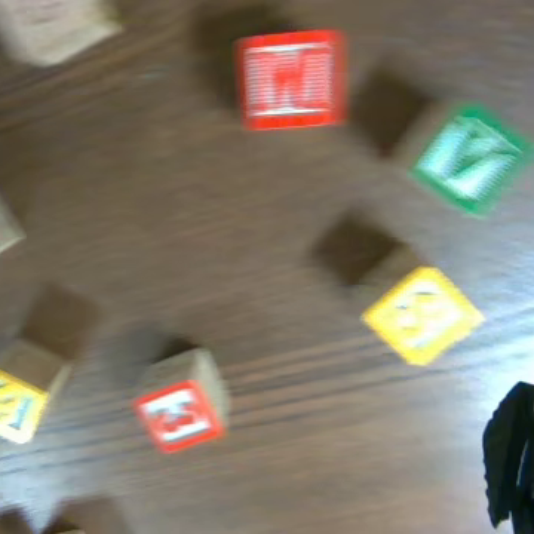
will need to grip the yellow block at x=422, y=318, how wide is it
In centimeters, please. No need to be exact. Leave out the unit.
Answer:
3
